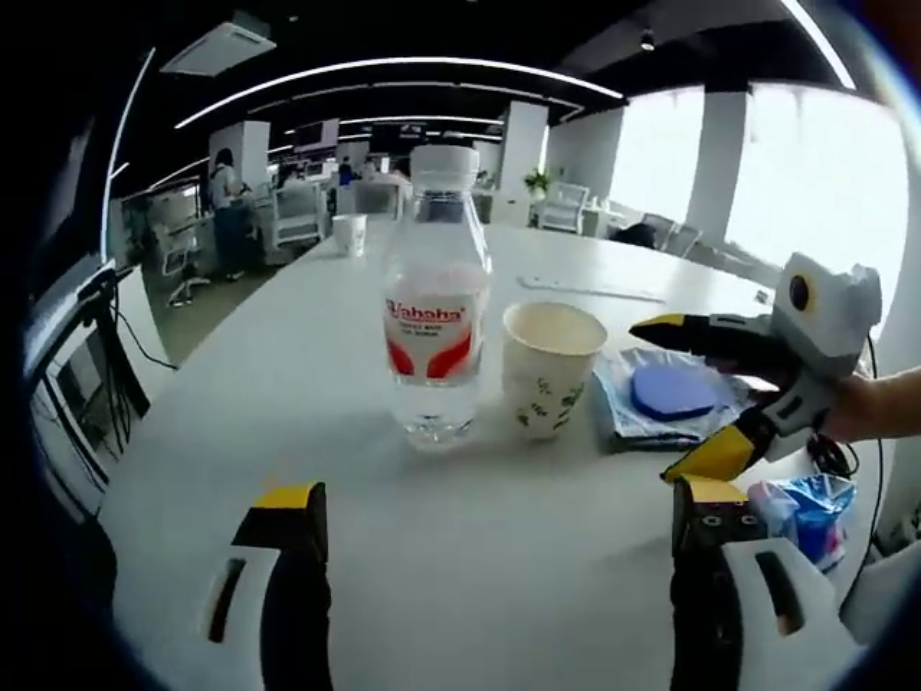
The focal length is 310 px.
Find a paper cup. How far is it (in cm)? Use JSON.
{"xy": [550, 367], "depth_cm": 16.9}
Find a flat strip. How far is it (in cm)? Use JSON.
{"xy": [576, 288], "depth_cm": 49.9}
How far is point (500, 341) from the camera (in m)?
0.322
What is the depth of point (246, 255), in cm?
235.0
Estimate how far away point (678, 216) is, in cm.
263.1
